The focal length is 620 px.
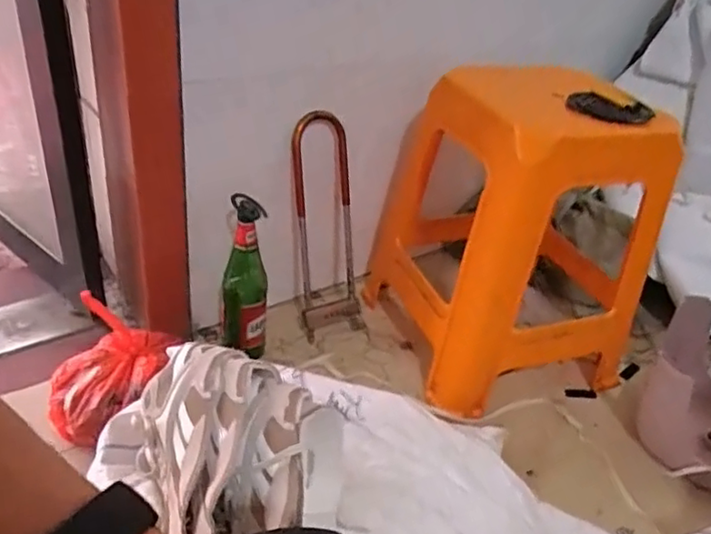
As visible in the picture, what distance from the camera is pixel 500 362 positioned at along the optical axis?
3.109ft

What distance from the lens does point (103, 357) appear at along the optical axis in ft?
2.84

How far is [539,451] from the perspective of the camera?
3.121ft

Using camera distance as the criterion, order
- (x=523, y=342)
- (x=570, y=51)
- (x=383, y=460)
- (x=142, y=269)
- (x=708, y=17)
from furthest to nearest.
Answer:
(x=570, y=51) > (x=708, y=17) > (x=142, y=269) > (x=523, y=342) > (x=383, y=460)

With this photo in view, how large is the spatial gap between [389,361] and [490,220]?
0.36 metres

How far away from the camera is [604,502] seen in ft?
2.91

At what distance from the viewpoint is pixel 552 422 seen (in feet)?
3.29

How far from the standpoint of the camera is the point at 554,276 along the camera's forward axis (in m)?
1.23

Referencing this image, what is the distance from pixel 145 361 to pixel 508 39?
982 mm

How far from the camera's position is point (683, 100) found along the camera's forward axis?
1.39 m

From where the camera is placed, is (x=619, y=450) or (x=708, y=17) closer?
(x=619, y=450)

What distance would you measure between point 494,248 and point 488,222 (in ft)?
0.14

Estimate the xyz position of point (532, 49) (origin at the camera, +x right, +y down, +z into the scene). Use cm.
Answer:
(39.1, -48.1, 140.0)

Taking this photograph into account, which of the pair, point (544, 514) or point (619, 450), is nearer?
point (544, 514)

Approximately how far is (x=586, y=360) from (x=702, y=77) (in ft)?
2.25

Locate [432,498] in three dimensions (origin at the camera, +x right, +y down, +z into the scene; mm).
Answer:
(90, 271, 724)

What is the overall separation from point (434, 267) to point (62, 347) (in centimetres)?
75.1

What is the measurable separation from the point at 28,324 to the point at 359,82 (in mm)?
697

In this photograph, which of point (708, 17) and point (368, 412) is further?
point (708, 17)

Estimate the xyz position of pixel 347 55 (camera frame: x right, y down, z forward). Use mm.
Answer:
(-13, -351, 1044)

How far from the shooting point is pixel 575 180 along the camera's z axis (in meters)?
0.84

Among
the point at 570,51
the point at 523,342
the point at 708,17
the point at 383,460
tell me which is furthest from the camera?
the point at 570,51

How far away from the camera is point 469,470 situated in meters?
0.77
